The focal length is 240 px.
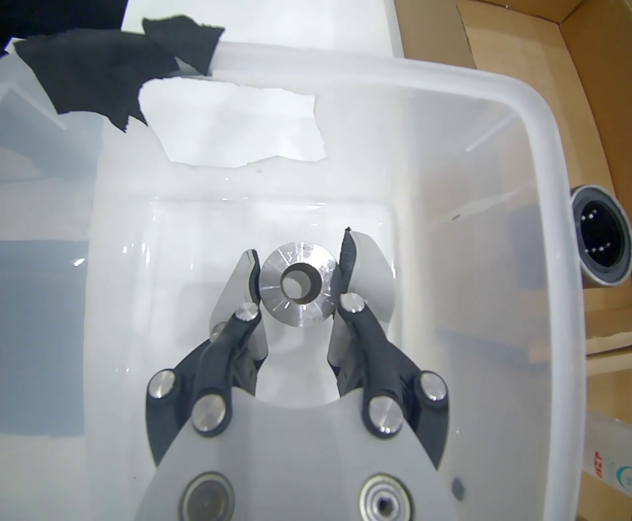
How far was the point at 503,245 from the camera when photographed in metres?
0.08

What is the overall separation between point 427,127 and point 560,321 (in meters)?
0.08

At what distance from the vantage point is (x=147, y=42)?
6.6 cm

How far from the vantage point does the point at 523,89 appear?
76 mm

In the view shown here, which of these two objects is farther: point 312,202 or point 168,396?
point 312,202

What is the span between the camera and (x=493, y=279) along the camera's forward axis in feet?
0.29

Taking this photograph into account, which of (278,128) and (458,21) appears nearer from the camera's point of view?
(278,128)

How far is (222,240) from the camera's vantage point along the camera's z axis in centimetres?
15.9

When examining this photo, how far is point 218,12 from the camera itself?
188 mm

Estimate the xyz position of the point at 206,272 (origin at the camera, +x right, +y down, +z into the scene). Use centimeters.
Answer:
(-6.6, 1.4, 15.5)

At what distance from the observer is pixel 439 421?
2.38 inches

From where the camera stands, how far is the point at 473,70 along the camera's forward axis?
0.249 ft

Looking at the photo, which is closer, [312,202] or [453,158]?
[453,158]

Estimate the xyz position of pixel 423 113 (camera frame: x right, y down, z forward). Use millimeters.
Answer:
(45, -53, 88)

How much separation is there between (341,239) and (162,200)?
0.408 ft

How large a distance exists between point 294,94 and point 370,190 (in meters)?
0.09

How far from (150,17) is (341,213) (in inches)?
9.18
